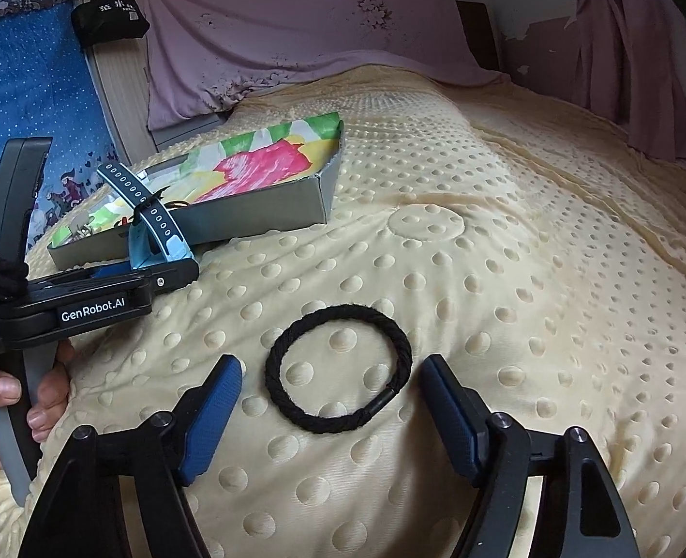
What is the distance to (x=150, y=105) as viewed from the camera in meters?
1.14

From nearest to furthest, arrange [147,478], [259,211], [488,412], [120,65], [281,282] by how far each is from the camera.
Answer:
[147,478] < [488,412] < [281,282] < [259,211] < [120,65]

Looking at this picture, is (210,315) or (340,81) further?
(340,81)

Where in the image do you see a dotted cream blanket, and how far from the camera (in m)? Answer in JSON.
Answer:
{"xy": [520, 294], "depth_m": 0.131}

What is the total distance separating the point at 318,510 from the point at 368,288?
0.10 meters

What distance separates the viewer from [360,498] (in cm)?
7.5

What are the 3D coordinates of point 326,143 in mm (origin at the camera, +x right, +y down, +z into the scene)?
(-19, -170, 348)

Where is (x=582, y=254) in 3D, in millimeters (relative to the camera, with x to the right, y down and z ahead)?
(233, -25, 220)

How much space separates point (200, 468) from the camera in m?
0.06

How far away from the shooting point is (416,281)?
0.14 meters

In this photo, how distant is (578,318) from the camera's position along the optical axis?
0.465ft

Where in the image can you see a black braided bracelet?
(338,367)

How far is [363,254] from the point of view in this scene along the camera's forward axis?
16.1cm

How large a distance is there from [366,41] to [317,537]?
1.71 m

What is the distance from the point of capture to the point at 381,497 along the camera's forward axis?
75 millimetres

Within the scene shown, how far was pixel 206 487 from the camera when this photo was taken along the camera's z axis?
0.08 m

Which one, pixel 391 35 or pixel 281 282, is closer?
pixel 281 282

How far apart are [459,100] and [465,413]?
1063mm

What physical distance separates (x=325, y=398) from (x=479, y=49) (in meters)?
1.79
